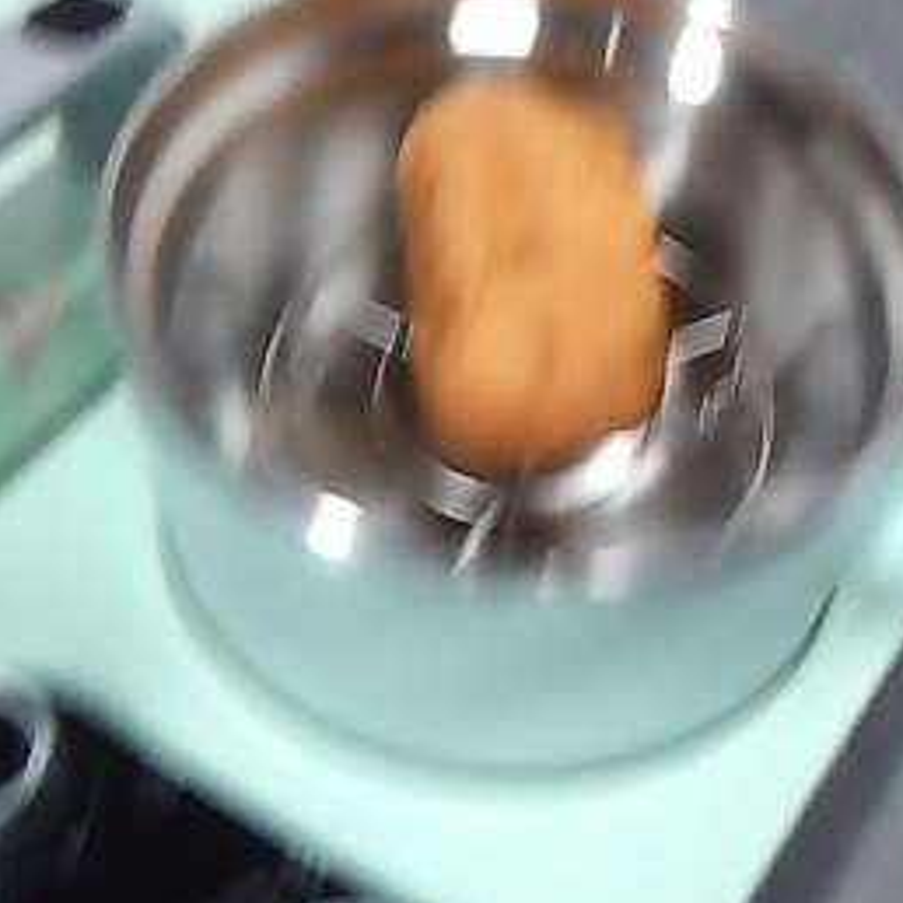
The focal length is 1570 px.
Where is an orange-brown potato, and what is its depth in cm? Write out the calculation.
Location: (526, 278)
Edges: (404, 286), (658, 260)
Span in the image = √((658 - 404)² + (286 - 260)²) = 255 px
True span ≈ 4.9 cm
Depth = focal length · true span / span in the image = 1570 · 4.9 / 255 = 30.2 cm
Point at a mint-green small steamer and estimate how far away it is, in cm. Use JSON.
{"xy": [540, 642], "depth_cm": 27.0}
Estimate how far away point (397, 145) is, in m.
0.329
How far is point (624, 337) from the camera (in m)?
0.294
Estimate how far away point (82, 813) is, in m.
0.302
